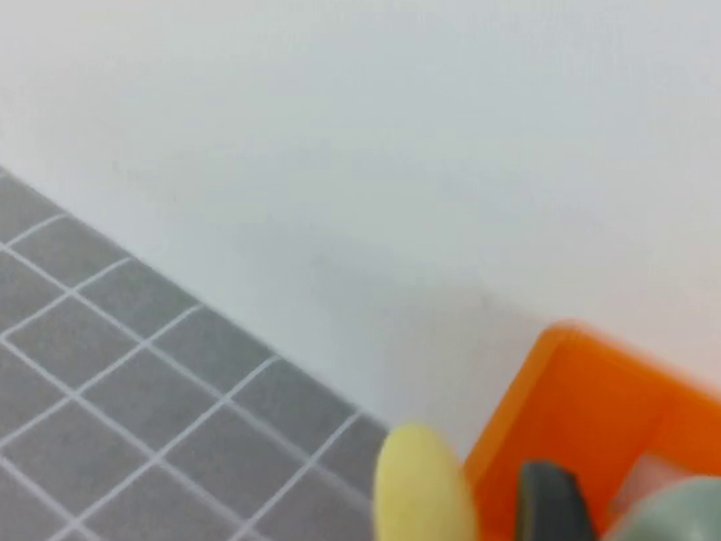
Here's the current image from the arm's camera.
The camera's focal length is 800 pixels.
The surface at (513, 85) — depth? 22.9cm
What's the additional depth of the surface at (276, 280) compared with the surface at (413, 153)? 8.0cm
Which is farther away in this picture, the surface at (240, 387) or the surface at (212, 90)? the surface at (240, 387)
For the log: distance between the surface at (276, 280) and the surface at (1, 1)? 16.3cm
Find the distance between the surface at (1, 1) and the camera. 34.4cm
